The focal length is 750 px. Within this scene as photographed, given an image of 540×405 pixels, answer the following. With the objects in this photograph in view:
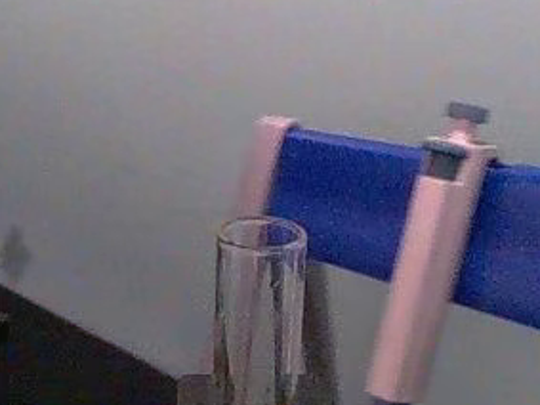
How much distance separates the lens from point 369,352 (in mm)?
551

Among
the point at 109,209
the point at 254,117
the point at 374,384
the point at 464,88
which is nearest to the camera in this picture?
the point at 374,384

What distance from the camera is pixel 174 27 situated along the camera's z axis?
25.01 inches

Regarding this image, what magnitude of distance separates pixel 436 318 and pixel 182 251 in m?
0.368

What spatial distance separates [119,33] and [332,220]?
1.216 feet

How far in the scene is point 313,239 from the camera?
0.412 meters

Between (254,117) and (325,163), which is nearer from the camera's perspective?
(325,163)

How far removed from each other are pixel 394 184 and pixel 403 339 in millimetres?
83

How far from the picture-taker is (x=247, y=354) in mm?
140

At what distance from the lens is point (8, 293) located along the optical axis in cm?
88.2

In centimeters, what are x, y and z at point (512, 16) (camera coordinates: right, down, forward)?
(14.0, -10.9, 44.1)

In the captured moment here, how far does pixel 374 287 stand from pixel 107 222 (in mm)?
315

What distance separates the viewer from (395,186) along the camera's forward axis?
1.254 feet

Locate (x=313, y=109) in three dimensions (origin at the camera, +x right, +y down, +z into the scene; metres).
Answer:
(0.031, -0.068, 0.552)

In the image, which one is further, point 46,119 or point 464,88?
point 46,119

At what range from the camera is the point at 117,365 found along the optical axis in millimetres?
718

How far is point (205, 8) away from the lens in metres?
0.607

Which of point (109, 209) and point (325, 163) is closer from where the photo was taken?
point (325, 163)

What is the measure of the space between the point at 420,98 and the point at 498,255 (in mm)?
174

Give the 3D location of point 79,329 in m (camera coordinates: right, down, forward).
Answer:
(-0.203, 0.134, 0.792)

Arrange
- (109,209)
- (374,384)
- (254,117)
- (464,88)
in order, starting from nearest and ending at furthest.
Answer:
(374,384) < (464,88) < (254,117) < (109,209)

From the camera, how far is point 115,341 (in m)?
0.768

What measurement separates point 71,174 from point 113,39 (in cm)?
16.1
